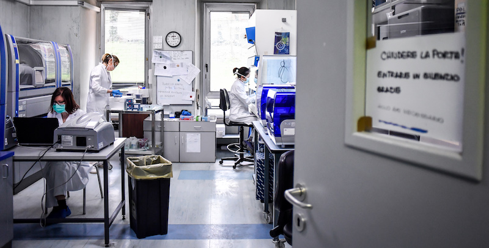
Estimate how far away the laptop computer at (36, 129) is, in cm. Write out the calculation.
Endpoints: (14, 124), (59, 124)
Physical span ≈ 34.2 cm
Apparent span = 59 − 14 = 45 px
Focal length ≈ 420 px
Distance = focal length × physical span / apparent span = 420 × 34.2 / 45 = 319.2 cm
